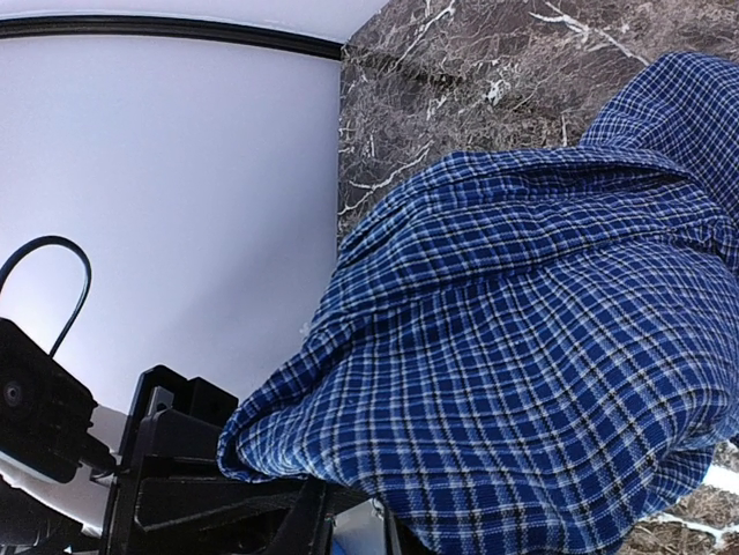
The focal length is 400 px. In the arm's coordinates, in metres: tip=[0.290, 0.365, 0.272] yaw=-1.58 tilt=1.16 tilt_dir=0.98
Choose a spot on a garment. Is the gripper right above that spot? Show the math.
Garment: at (514, 369)
Going straight down, the gripper lands at: (683, 363)
Gap right in the picture ≈ 0.013 m, after correcting for the viewing angle (in raw pixels, the point is left of the landing spot)
Gap up in the picture ≈ 0.027 m
Picture right, in the arm's axes = (cos(yaw), sin(yaw)) = (cos(-1.58), sin(-1.58)) = (-0.009, -1.000)
Picture up, in the arm's axes = (-sin(yaw), cos(yaw)) = (1.000, -0.009)
Move = gap right * picture right + gap up * picture up = 0.013 * (-0.009, -1.000) + 0.027 * (1.000, -0.009) = (0.027, -0.013) m
Target = tip + move = (0.290, 0.365) + (0.027, -0.013) = (0.317, 0.352) m
Distance to move = sqrt(0.027^2 + (-0.013)^2) = 0.030 m
Lined up (within 0.02 m)? 0.030 >= 0.02, so no
